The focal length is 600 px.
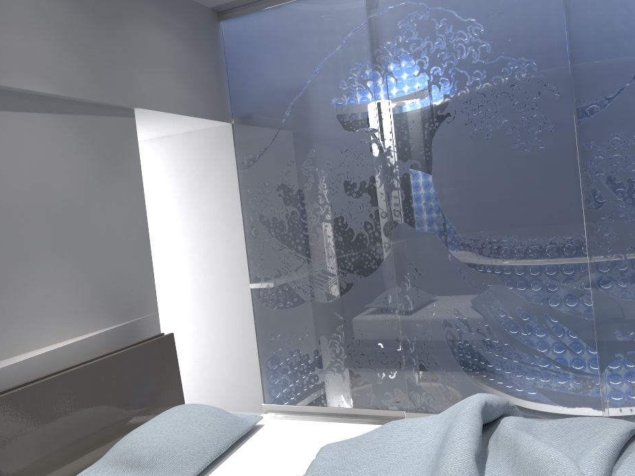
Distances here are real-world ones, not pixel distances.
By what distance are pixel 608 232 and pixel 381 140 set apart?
1.33m

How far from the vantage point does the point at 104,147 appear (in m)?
2.99

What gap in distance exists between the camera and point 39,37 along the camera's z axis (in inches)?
103

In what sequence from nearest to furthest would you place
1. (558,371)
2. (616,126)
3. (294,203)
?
(616,126)
(558,371)
(294,203)

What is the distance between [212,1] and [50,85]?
152 centimetres

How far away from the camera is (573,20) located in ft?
10.2

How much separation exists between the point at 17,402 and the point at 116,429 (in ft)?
1.72

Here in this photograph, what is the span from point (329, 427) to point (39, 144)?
5.81 ft

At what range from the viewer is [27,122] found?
2.59 metres

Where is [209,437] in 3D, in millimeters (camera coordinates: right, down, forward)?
(-422, 781, 2372)

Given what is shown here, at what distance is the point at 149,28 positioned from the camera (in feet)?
11.0

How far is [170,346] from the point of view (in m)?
2.99

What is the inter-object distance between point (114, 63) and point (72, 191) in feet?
2.41

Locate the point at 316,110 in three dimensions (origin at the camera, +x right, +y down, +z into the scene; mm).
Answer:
(-9, -804, 3793)

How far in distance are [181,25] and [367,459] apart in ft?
8.96

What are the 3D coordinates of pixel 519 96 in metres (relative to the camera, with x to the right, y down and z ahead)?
(1.09, -0.76, 3.27)

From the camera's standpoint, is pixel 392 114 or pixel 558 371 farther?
pixel 392 114

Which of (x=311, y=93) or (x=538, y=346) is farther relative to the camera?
(x=311, y=93)

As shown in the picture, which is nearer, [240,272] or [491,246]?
[491,246]

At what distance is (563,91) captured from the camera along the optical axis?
10.4ft

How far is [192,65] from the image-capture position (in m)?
3.71

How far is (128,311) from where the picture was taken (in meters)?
3.06

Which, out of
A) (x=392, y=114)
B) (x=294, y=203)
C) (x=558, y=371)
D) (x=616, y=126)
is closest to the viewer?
(x=616, y=126)
